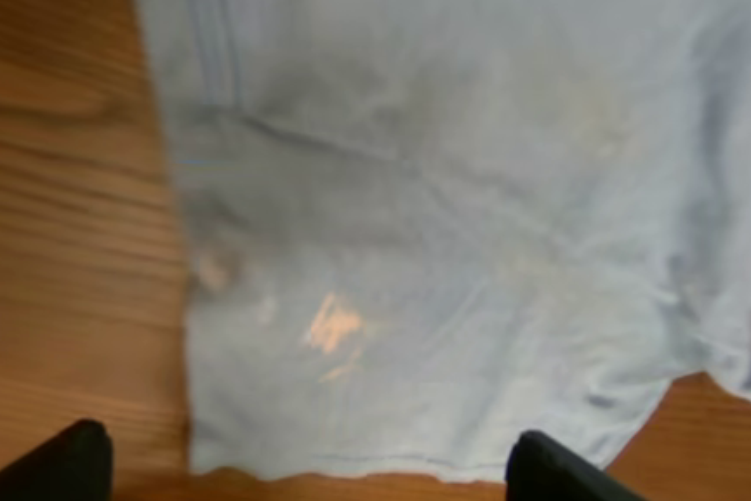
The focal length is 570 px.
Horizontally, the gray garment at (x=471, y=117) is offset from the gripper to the right.
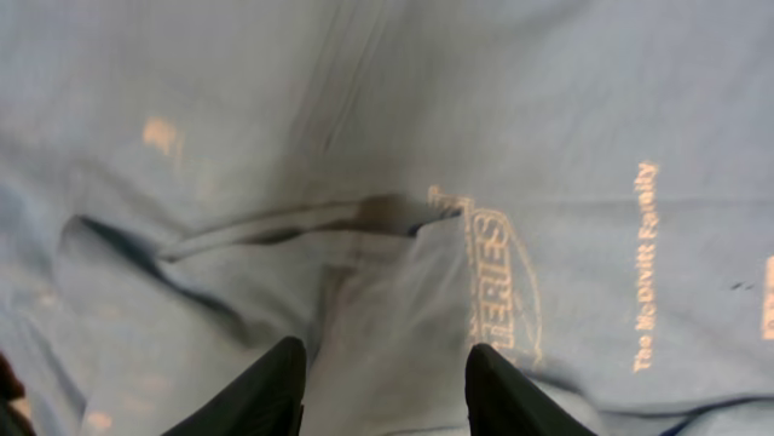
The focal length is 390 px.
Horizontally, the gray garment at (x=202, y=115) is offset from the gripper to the left.
